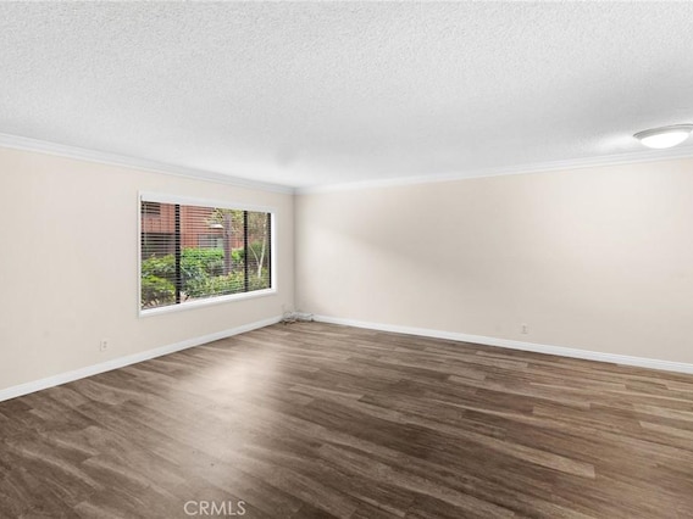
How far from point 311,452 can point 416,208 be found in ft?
13.2

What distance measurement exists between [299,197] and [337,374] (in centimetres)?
380

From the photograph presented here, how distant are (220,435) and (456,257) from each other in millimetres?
3893

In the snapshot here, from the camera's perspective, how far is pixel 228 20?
1669 millimetres

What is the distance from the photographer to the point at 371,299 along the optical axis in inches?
242

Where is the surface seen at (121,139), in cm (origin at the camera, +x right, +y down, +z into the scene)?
(-216, -115, 352)

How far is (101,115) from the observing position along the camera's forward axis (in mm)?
2856

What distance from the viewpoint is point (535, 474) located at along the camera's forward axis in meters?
2.30

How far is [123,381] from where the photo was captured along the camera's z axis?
3774 mm

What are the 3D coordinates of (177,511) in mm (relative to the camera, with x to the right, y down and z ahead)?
(-899, 1339, 1958)

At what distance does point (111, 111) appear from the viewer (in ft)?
9.13

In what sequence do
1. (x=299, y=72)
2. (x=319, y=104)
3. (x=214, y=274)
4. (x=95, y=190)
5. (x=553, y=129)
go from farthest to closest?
(x=214, y=274)
(x=95, y=190)
(x=553, y=129)
(x=319, y=104)
(x=299, y=72)

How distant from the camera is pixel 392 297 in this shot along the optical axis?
234 inches

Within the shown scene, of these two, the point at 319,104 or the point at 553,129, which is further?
the point at 553,129

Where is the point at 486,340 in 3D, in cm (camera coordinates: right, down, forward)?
(194, 113, 521)

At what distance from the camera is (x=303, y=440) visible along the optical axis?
2666 mm

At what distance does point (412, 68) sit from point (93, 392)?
3.91 metres

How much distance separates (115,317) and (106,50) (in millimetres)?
3247

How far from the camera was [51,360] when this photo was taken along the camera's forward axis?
3686 millimetres

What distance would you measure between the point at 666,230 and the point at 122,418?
5.73m

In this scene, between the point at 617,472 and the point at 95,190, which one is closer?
the point at 617,472

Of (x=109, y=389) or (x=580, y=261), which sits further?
(x=580, y=261)

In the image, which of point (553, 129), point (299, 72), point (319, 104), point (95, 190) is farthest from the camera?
point (95, 190)
